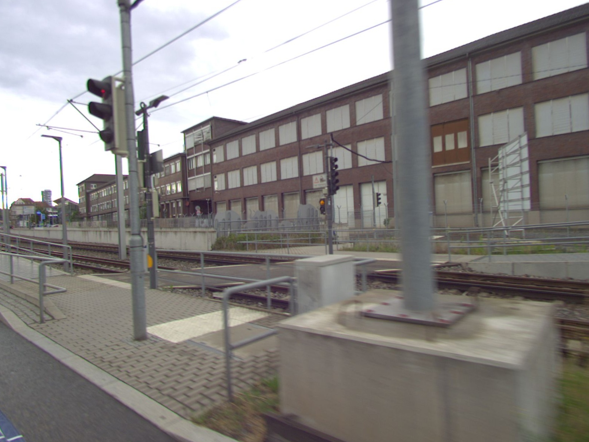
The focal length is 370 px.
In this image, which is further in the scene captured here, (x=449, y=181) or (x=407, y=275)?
(x=449, y=181)

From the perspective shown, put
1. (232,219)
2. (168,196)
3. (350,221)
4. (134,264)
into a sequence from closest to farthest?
(134,264)
(232,219)
(350,221)
(168,196)

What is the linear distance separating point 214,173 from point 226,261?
158 ft

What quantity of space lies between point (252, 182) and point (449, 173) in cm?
2768

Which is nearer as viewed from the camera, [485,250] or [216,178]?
[485,250]

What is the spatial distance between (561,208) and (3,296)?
112ft

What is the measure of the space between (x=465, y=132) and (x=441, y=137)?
2.15 m

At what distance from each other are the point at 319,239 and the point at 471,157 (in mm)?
18025

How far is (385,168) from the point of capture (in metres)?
38.6

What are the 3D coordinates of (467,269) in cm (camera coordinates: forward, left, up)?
(1100, -498, -137)

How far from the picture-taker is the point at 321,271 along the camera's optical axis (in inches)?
427

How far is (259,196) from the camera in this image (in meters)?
52.5

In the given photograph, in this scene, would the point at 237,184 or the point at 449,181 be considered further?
the point at 237,184

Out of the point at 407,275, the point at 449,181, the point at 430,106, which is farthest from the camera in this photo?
the point at 449,181

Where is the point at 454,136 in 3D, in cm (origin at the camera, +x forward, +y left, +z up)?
(3390, -1426, 736)

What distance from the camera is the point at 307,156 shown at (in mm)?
46071

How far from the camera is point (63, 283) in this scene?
9639 millimetres

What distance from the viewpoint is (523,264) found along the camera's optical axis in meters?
10.5

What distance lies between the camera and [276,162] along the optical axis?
4975 centimetres

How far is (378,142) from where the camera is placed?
39.1m

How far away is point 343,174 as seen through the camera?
4220 cm

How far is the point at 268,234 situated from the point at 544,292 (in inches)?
542

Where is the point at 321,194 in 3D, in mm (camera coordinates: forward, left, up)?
(45051, -3180, 3064)
